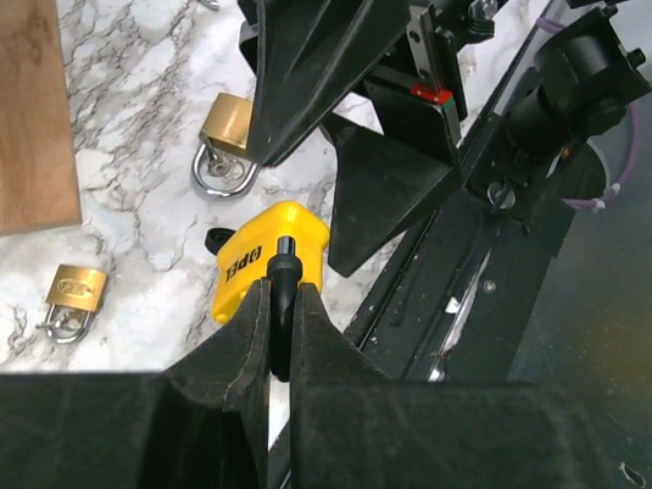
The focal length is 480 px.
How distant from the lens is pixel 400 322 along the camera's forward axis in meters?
0.417

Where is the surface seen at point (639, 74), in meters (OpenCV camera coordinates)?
(0.246, -0.133, 0.378)

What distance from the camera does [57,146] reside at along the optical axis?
0.381m

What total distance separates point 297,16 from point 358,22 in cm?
4.6

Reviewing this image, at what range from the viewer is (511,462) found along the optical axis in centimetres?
3.2

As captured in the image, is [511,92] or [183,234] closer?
[183,234]

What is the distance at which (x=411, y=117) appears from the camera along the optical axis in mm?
232

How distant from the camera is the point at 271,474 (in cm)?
7.6

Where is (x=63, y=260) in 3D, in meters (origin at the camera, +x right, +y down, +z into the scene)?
(-0.205, 0.012, 0.365)

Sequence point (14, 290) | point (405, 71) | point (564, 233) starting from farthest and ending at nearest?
point (564, 233), point (14, 290), point (405, 71)

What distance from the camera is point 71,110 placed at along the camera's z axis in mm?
407

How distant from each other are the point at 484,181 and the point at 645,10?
0.185 m

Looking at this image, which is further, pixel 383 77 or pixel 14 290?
pixel 14 290

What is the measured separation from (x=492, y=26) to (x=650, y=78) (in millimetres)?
226

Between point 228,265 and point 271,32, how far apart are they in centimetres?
9.6

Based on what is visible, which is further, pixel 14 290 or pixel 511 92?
pixel 511 92

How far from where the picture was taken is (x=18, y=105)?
384mm

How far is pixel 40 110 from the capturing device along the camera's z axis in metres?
0.388

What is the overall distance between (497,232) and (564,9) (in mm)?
355

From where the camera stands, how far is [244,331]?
101 millimetres

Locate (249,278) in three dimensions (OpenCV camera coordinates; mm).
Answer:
(-27, 12, 168)

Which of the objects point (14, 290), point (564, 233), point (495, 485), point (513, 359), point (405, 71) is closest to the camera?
point (495, 485)

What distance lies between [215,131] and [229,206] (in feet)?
0.225
